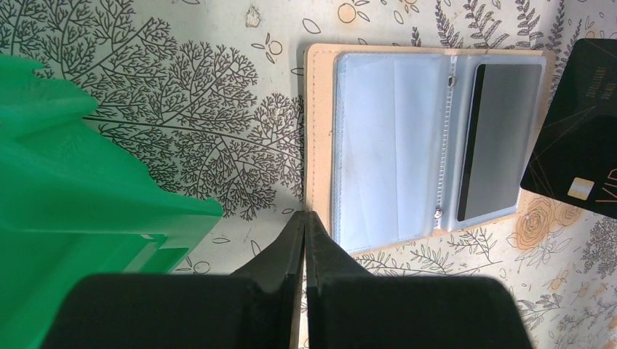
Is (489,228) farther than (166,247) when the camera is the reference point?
Yes

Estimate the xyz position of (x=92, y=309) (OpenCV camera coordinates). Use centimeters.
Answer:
(-2.2, 1.3, 3.1)

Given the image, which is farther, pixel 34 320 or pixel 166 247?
pixel 34 320

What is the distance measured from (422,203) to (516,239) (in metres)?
0.10

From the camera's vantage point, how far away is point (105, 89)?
0.359ft

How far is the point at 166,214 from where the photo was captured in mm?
76

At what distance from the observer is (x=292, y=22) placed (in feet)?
0.41

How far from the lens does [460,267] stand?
20.6 centimetres

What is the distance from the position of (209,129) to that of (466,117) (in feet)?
0.43

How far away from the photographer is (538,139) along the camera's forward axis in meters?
0.18

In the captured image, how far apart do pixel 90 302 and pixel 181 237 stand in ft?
0.20

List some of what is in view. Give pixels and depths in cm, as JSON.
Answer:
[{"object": "green tray", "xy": [73, 182], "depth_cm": 4.9}, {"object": "card holder", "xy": [389, 145], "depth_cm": 15.6}]

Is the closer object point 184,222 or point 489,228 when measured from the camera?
point 184,222

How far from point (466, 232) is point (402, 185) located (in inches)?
2.66

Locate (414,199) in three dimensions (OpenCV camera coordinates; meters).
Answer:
(0.057, 0.012, 0.172)

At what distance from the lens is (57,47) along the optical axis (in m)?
0.10

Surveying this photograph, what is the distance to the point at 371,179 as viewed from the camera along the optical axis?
0.16 metres

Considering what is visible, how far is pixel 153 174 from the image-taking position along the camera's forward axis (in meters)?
0.12
